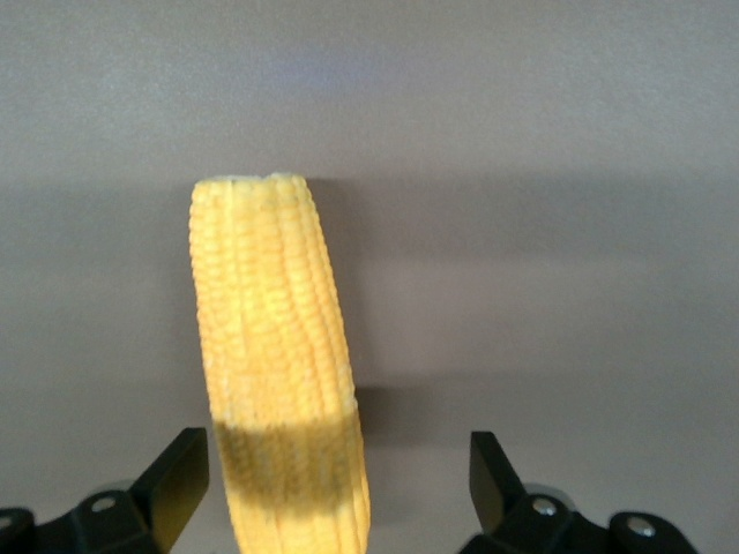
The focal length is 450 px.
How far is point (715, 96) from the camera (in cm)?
15.4
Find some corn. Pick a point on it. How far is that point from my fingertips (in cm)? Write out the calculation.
Where the fingertips would meet: at (342, 441), depth ≈ 16.4 cm
Corn: at (277, 369), depth ≈ 13.2 cm
Forward = object depth − fingertip depth = 13.2 − 16.4 = -3.2 cm
Right of the fingertips ≈ -1.7 cm
Down from the fingertips ≈ -3.3 cm
Straight-line distance = √(forward² + right² + down²) = √((-3.2)² + (-1.7)² + (-3.3)²) = 4.9 cm
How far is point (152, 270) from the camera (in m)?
0.167
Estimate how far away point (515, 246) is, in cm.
16.7
